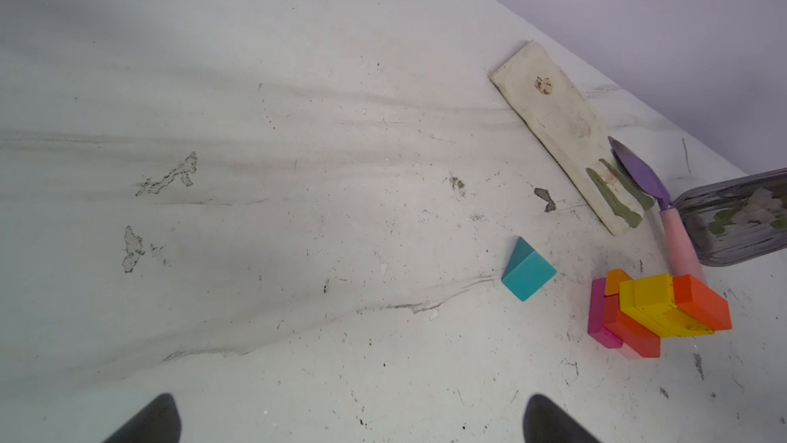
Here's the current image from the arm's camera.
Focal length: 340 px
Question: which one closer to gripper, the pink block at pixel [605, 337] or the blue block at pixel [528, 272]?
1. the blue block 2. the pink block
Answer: 1

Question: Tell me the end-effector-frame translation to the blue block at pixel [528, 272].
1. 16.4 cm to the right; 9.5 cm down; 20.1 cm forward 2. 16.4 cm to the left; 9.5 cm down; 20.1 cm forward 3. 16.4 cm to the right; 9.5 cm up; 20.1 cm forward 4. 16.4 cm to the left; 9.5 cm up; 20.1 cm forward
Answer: 1

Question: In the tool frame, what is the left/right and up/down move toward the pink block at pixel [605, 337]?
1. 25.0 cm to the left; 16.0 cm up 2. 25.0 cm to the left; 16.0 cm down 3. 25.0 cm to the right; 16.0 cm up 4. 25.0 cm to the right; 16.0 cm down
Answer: 4

